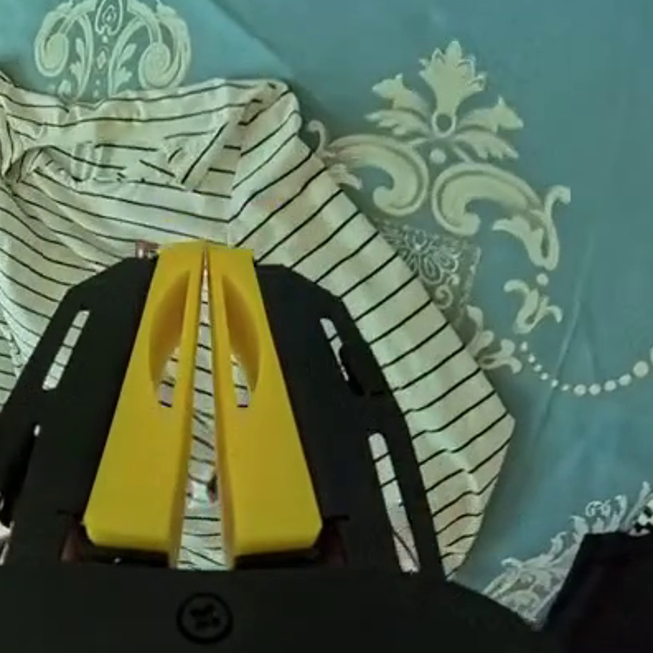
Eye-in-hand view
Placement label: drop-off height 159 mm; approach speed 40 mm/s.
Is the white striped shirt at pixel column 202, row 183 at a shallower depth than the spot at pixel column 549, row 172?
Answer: Nope.
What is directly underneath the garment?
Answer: A blue patterned fabric surface.
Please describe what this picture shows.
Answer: The picture shows a black gripper with yellow fingers positioned over a white garment with dark stripes, which lies on a blue fabric with pale ornamental designs, with a dark item at the lower right.
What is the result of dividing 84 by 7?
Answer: The result of dividing 84 by 7 is 12.
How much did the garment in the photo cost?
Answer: The price of the garment cannot be determined from the photo.
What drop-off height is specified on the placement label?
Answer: The specified drop-off height is 159 mm.
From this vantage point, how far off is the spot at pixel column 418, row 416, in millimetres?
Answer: 417 mm.
